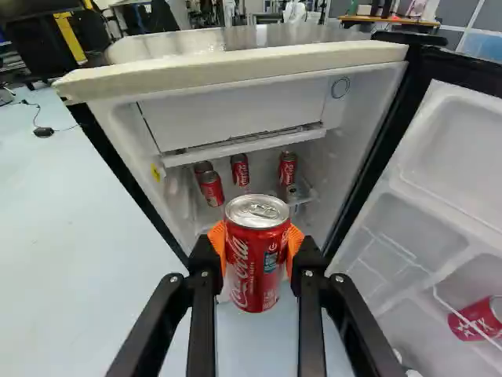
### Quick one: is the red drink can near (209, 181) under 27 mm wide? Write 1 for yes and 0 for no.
0

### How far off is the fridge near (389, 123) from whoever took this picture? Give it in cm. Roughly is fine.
It's roughly 33 cm from the lens.

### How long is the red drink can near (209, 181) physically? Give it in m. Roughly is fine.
I'd guess 0.11 m.

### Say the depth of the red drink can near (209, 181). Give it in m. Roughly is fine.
I'd say 0.53 m.

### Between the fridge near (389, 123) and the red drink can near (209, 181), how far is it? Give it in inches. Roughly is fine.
The distance is about 17 in.

